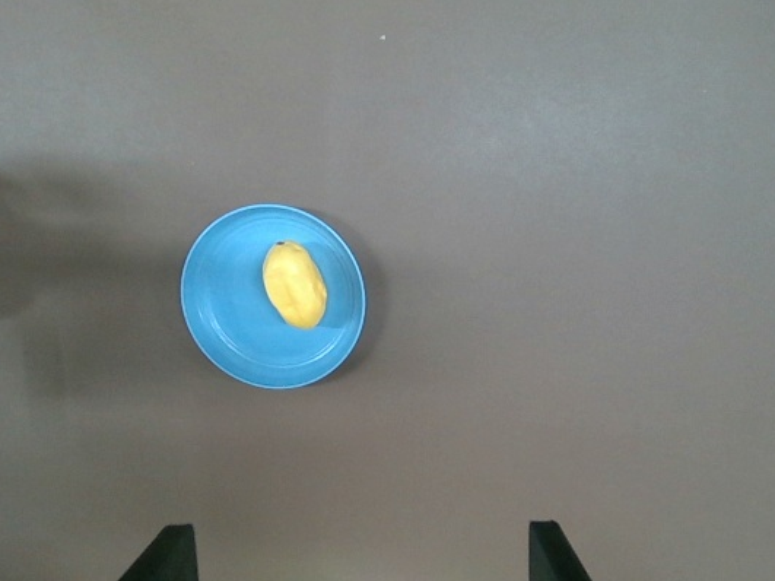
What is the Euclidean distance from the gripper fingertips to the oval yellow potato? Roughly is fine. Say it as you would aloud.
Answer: Forty centimetres.
